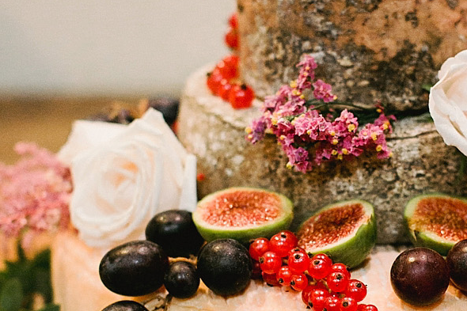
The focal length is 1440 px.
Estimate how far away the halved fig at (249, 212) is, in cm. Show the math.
Edges: (193, 212), (292, 218)
Physical size ~ 4.5 cm
Size in pixels = sqrt((292 - 193)**2 + (218 - 212)**2) = 99 px
Depth = focal length * physical size / size in pixels = 1440 * 4.5 / 99 = 65.5 cm
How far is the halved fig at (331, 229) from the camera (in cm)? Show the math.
Edges: (296, 233), (376, 233)
Physical size ~ 3.6 cm
Size in pixels = 376 - 296 = 80 px
Depth = focal length * physical size / size in pixels = 1440 * 3.6 / 80 = 64.8 cm
